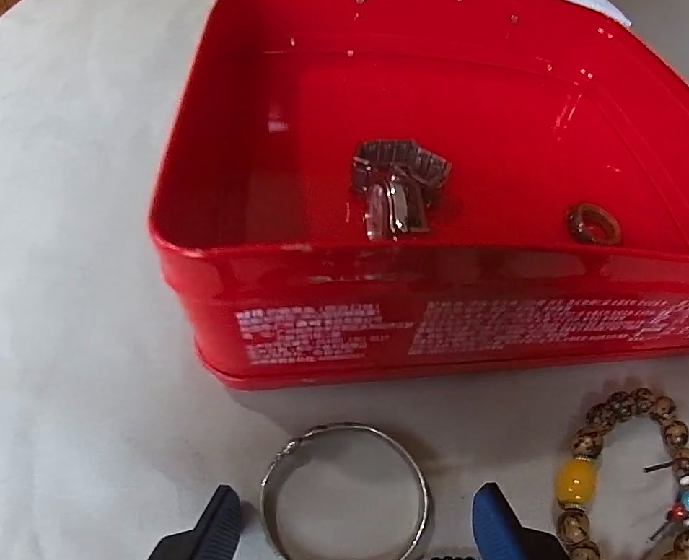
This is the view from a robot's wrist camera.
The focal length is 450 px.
The range from the camera to the red tin at (501, 333) is 12 cm.
Relative to the camera, point (135, 491) sits at a depth of 11 cm.
From the lens, point (514, 310) is about 11 cm away.
Of point (48, 331) and point (679, 558), the one with the larger depth is point (48, 331).
The picture puts point (519, 471) at a depth of 12 cm.
In the real scene, the red tin at (501, 333) and point (519, 471) are separated by 5 cm, point to point.
From the viewpoint of this photo, point (541, 302) is 11 cm away.
